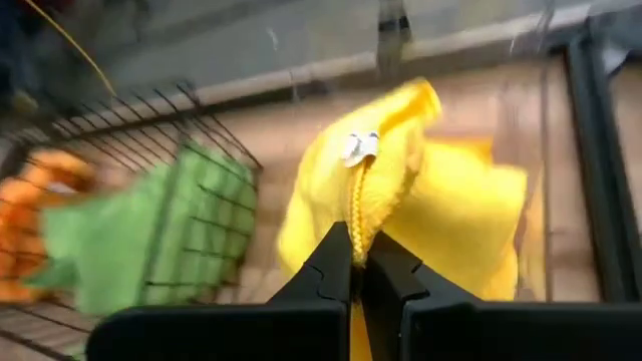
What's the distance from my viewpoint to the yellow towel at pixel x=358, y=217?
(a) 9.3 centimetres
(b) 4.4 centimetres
(a)
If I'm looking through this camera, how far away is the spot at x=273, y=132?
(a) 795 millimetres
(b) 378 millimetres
(b)
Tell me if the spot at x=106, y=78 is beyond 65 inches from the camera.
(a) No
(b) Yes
(b)
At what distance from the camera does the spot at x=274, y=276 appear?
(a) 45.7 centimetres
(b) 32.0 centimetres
(b)
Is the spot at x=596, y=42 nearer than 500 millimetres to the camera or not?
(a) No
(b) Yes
(b)
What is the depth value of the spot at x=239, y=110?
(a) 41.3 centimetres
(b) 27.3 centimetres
(a)
